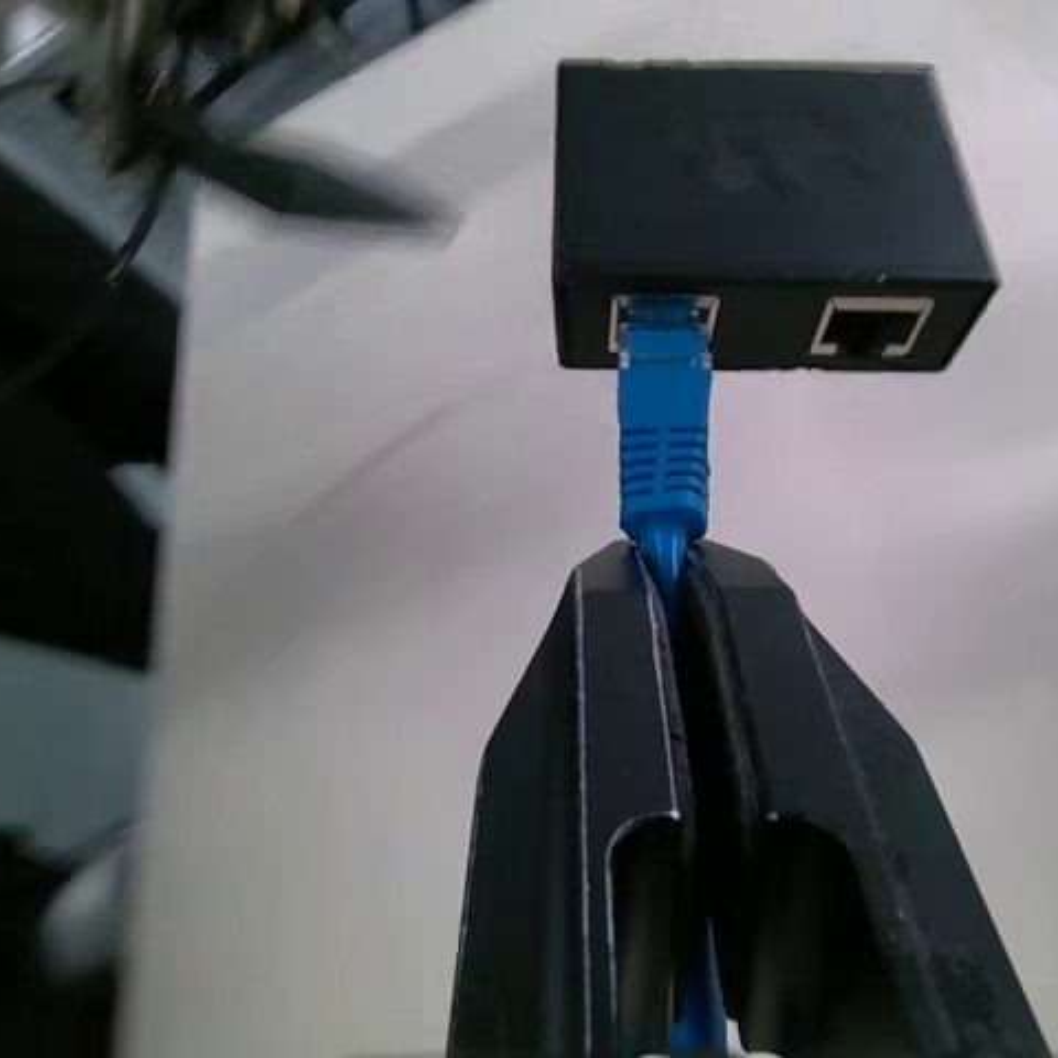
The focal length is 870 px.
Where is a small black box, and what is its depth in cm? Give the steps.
Location: (799, 197)
Edge pixels: (556, 214), (977, 219)
Size in pixels = sqrt((977 - 556)^2 + (219 - 214)^2) = 421 px
Real size: about 5.4 cm
Depth = focal length * real size / size in pixels = 870 * 5.4 / 421 = 11.2 cm
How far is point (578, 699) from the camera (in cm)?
6.6
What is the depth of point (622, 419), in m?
0.104
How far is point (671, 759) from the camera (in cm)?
6.2
